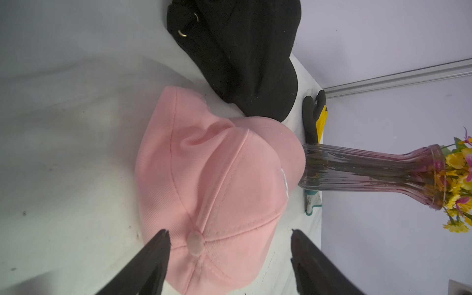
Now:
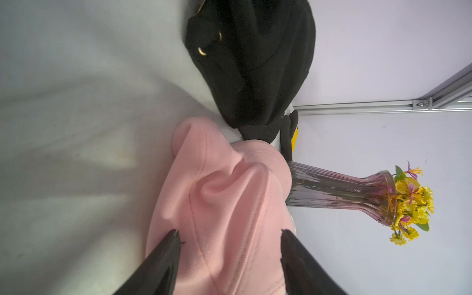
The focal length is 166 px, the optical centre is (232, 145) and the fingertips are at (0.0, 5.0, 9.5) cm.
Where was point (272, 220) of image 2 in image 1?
[247, 172]
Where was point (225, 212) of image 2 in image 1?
[199, 159]
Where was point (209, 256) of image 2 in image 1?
[183, 193]
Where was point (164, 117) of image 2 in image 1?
[152, 90]
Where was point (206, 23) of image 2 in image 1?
[180, 7]
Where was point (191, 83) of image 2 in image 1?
[177, 63]
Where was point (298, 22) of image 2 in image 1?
out of view
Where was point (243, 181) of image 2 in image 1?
[219, 137]
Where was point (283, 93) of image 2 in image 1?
[260, 58]
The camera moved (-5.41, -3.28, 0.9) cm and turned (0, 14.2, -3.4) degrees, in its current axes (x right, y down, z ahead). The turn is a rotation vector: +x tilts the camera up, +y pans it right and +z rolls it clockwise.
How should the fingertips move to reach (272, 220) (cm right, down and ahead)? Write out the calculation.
Same point in image 1: (247, 172)
Lens distortion: small
Corrected for the turn = (247, 172) rotated by (0, -14.2, 3.4) degrees = (204, 172)
Shift in x = 204 - 272 = -68 px
Pixels from centre = 204 - 232 = -28 px
Depth = (focal length × move right - pixels from centre × move ahead) / shift = (166 × (-5.41) - (-28) × 0.9) / (-68) = (-898.06 - (-25.2)) / (-68) = -872.86 / (-68) = 12.8 cm
Right of the camera ≈ 3.1 cm
Down from the camera ≈ 5.4 cm
From the fingertips = (right, down, depth) - fingertips = (3.1, 5.4, 12.8) - (0.0, 5.0, 9.5) = (3.1, 0.4, 3.3) cm
Would the fingertips close on that exact spot? no
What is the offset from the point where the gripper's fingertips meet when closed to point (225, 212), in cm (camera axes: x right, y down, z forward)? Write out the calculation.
Same point in image 1: (199, 159)
Lens distortion: small
Corrected for the turn = (199, 159) rotated by (0, -14.2, 3.4) degrees = (152, 157)
Shift in x = 152 - 225 = -73 px
Pixels from centre = 152 - 232 = -80 px
Depth = (focal length × move right - pixels from centre × move ahead) / shift = (166 × (-5.41) - (-80) × 0.9) / (-73) = (-898.06 - (-72)) / (-73) = -826.06 / (-73) = 11.3 cm
Right of the camera ≈ -0.5 cm
Down from the camera ≈ 4.3 cm
From the fingertips = (right, down, depth) - fingertips = (-0.5, 4.3, 11.3) - (0.0, 5.0, 9.5) = (-0.5, -0.7, 1.8) cm
Would the fingertips close on that exact spot? no
